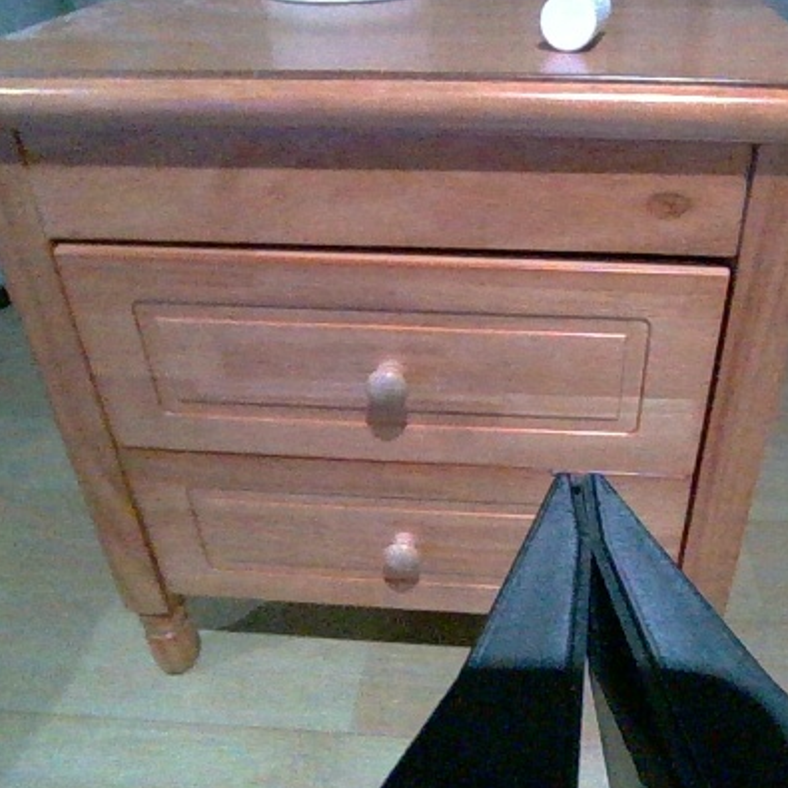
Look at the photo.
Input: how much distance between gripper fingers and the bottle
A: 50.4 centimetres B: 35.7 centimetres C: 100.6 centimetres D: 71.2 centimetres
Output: B
